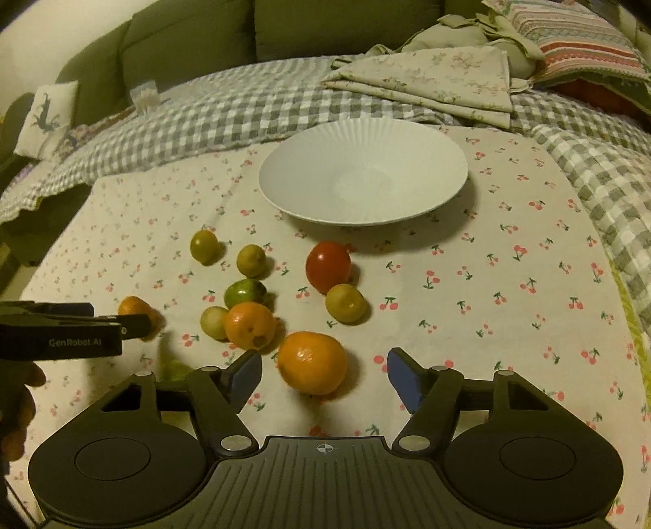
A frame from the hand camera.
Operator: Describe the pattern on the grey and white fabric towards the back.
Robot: Checked, like gingham
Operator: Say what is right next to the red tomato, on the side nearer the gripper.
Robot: A small round olive-green fruit
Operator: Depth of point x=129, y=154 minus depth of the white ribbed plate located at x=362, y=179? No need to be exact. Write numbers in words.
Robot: Fourteen centimetres
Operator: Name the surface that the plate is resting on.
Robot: A pale cloth with a small cherry print
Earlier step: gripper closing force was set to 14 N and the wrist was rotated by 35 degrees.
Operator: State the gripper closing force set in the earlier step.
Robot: The gripper closing force was set to 14 N.
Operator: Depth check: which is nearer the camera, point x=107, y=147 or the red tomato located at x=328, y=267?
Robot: The red tomato located at x=328, y=267
